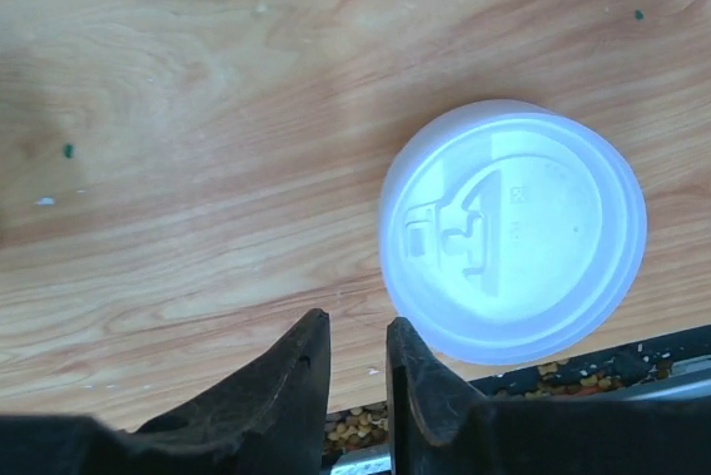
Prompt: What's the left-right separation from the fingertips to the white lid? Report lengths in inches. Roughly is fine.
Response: Right: 2 in

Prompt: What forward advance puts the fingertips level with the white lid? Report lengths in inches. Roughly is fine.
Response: 2 in

